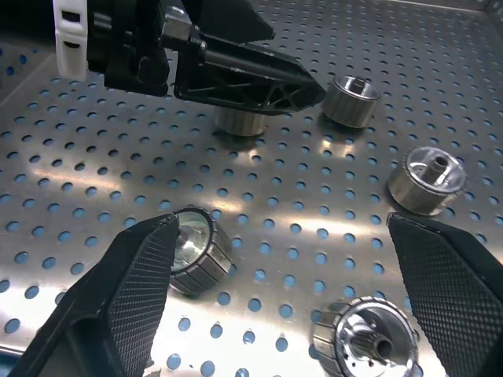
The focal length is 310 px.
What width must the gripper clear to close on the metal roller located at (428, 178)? ~4.2 centimetres
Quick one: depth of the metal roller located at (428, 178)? ~18.0 centimetres
